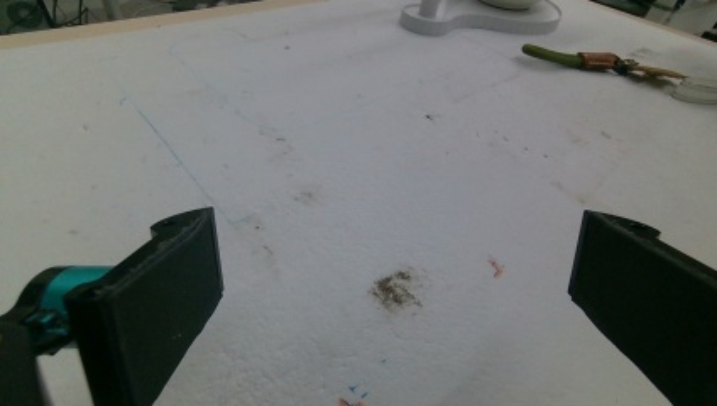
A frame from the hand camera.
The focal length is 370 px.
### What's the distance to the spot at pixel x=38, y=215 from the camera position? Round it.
Approx. 0.18 m.

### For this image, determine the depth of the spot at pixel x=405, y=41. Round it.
Approx. 0.39 m.

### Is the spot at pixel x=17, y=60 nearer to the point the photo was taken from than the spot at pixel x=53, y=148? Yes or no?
No.

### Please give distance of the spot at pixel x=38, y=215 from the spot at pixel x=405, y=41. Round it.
Approx. 0.34 m.

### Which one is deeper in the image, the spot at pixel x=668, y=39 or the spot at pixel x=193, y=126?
The spot at pixel x=668, y=39.

